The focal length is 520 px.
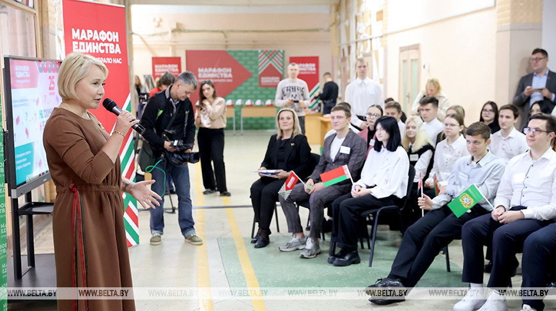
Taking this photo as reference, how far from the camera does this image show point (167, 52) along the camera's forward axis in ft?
55.2

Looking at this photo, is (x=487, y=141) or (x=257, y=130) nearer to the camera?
(x=487, y=141)

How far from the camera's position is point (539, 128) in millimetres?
3494

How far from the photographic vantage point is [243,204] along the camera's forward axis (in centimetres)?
686

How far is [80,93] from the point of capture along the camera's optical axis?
2283 mm

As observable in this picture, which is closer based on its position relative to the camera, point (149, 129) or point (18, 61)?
point (18, 61)

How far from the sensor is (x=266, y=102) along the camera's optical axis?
55.3ft

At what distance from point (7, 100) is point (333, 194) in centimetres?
276

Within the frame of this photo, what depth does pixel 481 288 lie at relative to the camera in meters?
3.50

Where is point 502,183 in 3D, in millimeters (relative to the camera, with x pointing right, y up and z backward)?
(1583, -196, -3695)

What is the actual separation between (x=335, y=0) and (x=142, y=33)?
20.7ft

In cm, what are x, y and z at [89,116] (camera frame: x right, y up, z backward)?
(-88, 18, -244)

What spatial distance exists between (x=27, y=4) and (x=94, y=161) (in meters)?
4.14

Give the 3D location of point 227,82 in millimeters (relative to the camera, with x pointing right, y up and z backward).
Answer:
(-1635, 2355, -16875)

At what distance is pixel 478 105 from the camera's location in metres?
7.10

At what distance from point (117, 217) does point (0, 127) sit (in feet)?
2.99

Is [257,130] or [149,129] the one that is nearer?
[149,129]

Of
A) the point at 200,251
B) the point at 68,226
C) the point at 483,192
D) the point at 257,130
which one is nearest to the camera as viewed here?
the point at 68,226

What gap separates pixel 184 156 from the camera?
16.4ft

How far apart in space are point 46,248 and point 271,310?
2.51 metres

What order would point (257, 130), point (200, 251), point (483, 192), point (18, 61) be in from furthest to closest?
point (257, 130) → point (200, 251) → point (483, 192) → point (18, 61)

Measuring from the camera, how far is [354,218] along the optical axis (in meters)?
4.43

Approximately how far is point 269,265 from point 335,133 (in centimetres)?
149
